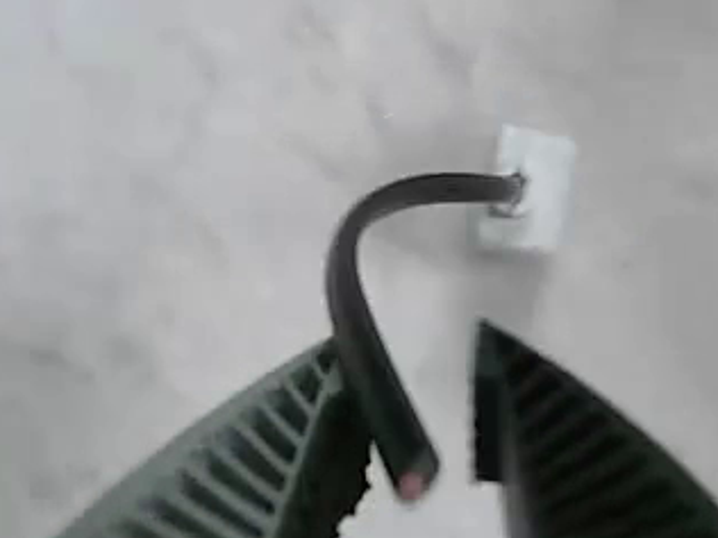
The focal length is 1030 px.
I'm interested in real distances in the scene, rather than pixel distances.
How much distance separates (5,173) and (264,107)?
68 mm

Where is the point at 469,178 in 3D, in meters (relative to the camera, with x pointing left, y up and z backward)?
(-0.024, 0.020, -0.227)

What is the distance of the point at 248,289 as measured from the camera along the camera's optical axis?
0.838 feet

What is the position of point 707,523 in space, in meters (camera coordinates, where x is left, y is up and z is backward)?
(-0.033, -0.024, -0.099)

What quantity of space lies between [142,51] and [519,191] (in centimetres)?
9.8

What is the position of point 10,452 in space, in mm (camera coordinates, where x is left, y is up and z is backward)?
(87, -45, -270)

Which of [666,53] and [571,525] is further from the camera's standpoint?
[666,53]

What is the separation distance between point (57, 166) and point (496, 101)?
11.0cm

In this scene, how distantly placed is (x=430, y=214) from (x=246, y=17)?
2.58 inches

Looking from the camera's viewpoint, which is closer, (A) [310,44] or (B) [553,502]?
(B) [553,502]

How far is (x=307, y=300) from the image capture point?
0.253m

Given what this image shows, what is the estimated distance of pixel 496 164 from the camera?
243 millimetres

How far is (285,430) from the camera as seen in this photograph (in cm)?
11.3

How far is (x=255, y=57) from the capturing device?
0.249 metres

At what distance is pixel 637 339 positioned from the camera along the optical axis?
24.4 centimetres

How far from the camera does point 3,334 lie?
0.876 ft

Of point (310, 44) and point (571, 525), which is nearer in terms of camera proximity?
point (571, 525)

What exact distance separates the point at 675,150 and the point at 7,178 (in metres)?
0.164

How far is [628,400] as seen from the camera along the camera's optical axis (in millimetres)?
246

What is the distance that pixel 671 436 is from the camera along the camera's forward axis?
0.245 metres

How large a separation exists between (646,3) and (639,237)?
55 millimetres
